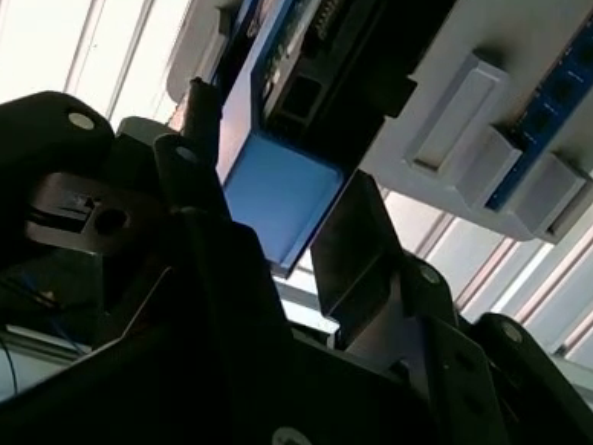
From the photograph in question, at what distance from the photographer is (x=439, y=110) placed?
0.277m

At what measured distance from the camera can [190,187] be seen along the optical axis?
0.102 meters

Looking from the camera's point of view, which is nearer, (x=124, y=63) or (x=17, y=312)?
(x=124, y=63)

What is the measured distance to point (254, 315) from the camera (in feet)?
0.257

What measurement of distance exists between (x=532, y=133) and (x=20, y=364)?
1220 millimetres

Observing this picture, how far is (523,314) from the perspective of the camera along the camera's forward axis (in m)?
0.366

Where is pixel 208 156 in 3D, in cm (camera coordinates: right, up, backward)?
(-1.7, 1.3, -11.8)

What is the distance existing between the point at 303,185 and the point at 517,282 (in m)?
0.260

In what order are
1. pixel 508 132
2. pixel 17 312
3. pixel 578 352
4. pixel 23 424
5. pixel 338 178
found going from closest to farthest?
pixel 23 424
pixel 338 178
pixel 508 132
pixel 578 352
pixel 17 312

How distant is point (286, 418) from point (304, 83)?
0.071m

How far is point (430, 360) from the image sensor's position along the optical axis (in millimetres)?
92

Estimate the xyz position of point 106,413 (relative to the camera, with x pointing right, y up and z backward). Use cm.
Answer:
(-2.1, -2.1, -6.5)

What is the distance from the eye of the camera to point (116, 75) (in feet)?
0.873

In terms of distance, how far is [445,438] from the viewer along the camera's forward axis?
79mm

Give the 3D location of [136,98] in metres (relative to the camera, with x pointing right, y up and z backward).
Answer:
(-0.074, 0.057, -0.273)

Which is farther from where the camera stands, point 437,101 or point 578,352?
point 578,352

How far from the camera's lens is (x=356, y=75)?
0.118 meters

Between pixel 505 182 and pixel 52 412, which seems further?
pixel 505 182

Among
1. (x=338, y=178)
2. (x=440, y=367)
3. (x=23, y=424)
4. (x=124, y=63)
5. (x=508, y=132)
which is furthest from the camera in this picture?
(x=508, y=132)

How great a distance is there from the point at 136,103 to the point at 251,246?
20.4 centimetres

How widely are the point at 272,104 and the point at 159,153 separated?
0.026 m

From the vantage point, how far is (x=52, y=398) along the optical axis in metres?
0.063

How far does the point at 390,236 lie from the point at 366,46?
0.132 feet
